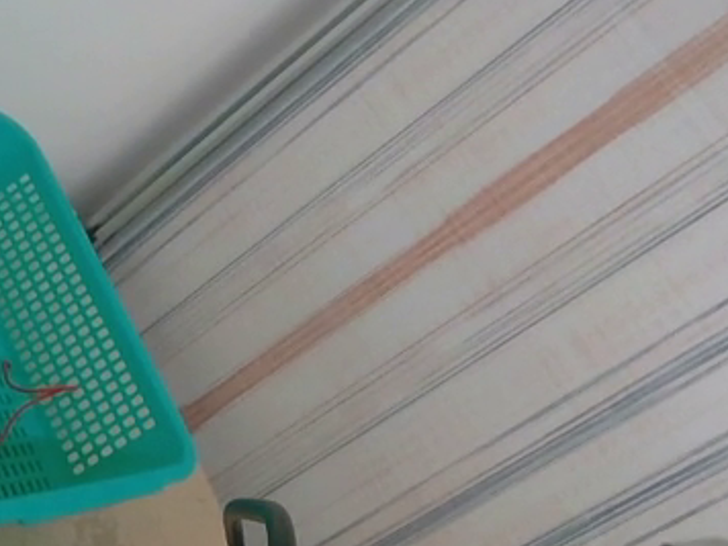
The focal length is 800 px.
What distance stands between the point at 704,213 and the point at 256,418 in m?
0.48

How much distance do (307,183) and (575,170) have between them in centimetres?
27.5

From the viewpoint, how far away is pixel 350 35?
0.88 metres

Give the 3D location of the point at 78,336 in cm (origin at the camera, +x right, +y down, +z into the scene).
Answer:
(-23.1, 5.1, 62.4)

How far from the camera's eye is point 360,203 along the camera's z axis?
0.85 meters

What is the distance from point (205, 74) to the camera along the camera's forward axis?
92.4cm

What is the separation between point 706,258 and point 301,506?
0.45 meters

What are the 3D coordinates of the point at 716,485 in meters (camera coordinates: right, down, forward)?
(0.300, 0.183, 0.704)

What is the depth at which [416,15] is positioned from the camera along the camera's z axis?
0.86m

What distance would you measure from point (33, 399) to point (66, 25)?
36.3 cm

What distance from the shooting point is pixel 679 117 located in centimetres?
76.1

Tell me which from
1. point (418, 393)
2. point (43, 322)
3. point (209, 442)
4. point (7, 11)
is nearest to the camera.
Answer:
point (43, 322)

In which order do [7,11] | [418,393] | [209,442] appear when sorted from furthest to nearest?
[209,442] → [418,393] → [7,11]

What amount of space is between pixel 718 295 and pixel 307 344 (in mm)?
390

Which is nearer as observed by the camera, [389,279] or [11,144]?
[11,144]

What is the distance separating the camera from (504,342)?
0.78 meters

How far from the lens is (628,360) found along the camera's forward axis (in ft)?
2.44

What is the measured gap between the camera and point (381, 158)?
0.85m

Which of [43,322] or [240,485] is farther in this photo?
[240,485]

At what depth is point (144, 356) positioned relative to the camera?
24.13 inches

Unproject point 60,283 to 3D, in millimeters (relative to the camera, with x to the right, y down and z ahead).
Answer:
(-251, 8, 638)

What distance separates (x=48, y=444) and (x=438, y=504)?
378 mm

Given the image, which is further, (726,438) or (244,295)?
(244,295)
